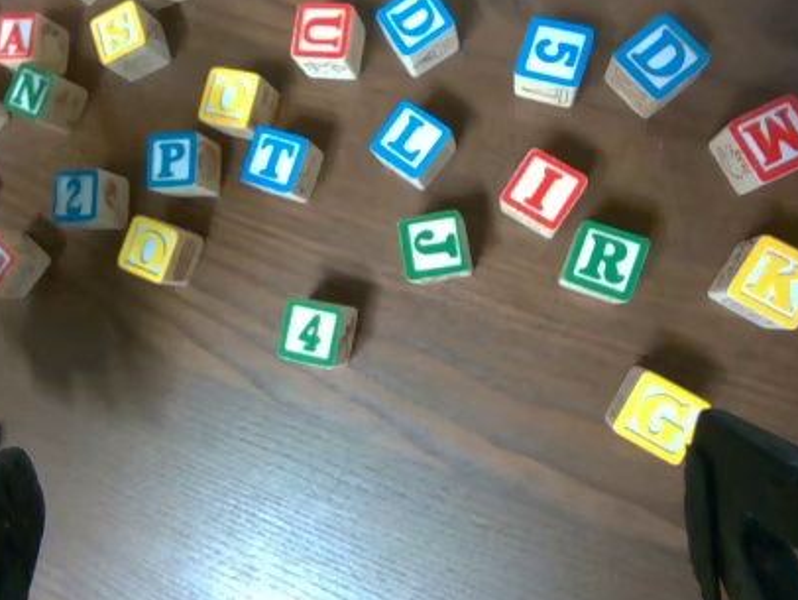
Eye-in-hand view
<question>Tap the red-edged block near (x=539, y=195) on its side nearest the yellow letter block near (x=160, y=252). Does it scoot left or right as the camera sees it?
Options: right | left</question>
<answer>right</answer>
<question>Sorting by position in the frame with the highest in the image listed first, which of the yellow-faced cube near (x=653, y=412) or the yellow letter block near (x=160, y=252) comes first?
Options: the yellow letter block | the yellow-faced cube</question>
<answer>the yellow letter block</answer>
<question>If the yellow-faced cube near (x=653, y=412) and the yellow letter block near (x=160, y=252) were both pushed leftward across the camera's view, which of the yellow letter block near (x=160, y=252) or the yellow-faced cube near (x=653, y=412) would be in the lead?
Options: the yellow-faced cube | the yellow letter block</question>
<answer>the yellow letter block</answer>
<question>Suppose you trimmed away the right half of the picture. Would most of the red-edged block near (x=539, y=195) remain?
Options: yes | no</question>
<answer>no</answer>
